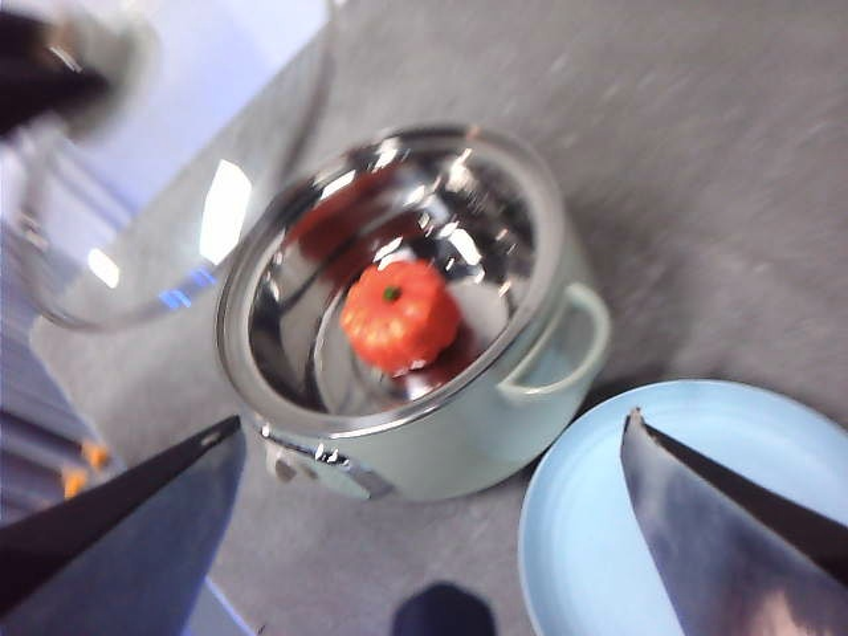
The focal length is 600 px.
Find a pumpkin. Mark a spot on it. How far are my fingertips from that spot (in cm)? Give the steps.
Where the fingertips would meet: pixel (434, 431), depth ≈ 13.4 cm
Pumpkin: pixel (402, 313), depth ≈ 38.8 cm
Forward = object depth − fingertip depth = 38.8 − 13.4 = 25.4 cm
Right of the fingertips ≈ -2.1 cm
Down from the fingertips ≈ -2.8 cm
Straight-line distance = √(forward² + right² + down²) = √(25.4² + (-2.1)² + (-2.8)²) = 25.6 cm
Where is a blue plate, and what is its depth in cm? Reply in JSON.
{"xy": [583, 517], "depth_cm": 37.3}
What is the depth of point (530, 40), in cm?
66.1
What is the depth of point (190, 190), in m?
0.779
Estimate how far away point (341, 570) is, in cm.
42.2
